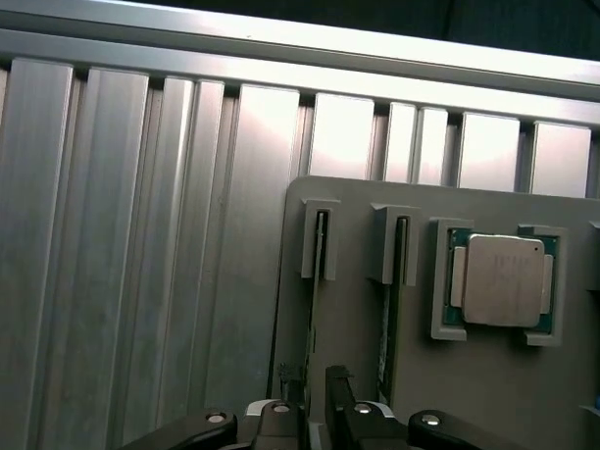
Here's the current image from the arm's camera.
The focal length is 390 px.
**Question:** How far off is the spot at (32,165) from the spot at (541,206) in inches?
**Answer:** 10.4

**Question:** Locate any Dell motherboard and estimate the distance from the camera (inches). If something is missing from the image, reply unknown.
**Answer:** unknown

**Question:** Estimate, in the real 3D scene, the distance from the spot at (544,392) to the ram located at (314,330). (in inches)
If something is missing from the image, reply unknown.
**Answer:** 5.0

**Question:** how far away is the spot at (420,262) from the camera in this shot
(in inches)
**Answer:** 7.6

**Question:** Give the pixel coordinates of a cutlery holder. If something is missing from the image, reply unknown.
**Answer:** unknown

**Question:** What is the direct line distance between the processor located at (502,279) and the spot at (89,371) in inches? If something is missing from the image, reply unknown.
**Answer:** 8.2

